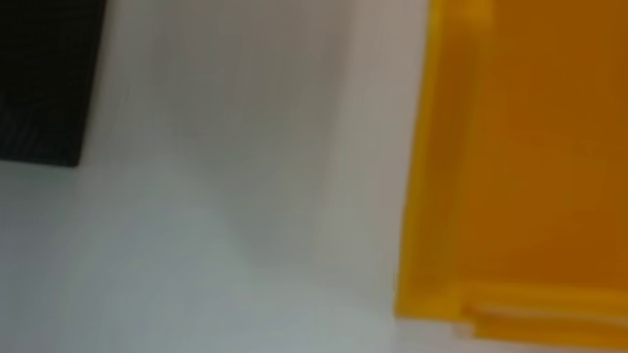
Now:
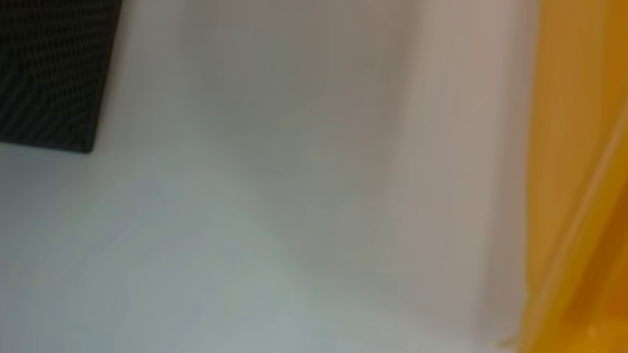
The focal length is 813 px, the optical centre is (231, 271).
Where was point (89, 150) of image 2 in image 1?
[76, 164]
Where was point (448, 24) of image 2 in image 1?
[372, 49]
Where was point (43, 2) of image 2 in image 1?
[26, 46]
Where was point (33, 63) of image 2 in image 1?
[18, 96]
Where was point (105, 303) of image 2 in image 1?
[90, 292]
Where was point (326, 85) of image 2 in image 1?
[271, 103]
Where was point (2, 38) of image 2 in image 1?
out of view
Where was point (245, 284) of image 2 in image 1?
[206, 272]
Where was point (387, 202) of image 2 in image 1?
[323, 200]
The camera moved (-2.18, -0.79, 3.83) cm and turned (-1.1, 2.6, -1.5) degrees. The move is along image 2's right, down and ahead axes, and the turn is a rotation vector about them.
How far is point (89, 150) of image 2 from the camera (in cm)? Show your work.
Same point in image 1: (76, 164)
Lens distortion: small
With the camera's turn undone = (76, 164) rotated by (1.1, -2.6, 1.5) degrees = (40, 142)
Shift in x = 40 − 89 = -49 px
Pixels from centre = 40 − 231 = -191 px
Depth = (focal length × move right − pixels from centre × move ahead) / shift = (813 × (-2.18) − (-191) × 3.83) / (-49) = (-1772.34 − (-731.53)) / (-49) = -1040.81 / (-49) = 21.2 cm
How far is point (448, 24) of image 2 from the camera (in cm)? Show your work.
Same point in image 1: (372, 49)
Lens distortion: small
With the camera's turn undone = (372, 49) rotated by (1.1, -2.6, 1.5) degrees = (341, 37)
Shift in x = 341 − 448 = -107 px
Pixels from centre = 341 − 231 = 110 px
Depth = (focal length × move right − pixels from centre × move ahead) / shift = (813 × (-2.18) − 110 × 3.83) / (-107) = (-1772.34 − 421.3) / (-107) = -2193.64 / (-107) = 20.5 cm
